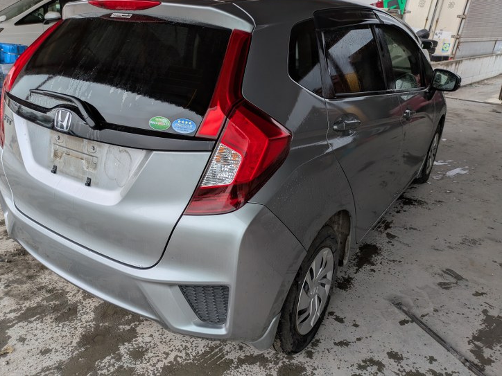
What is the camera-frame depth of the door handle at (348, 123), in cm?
150.2
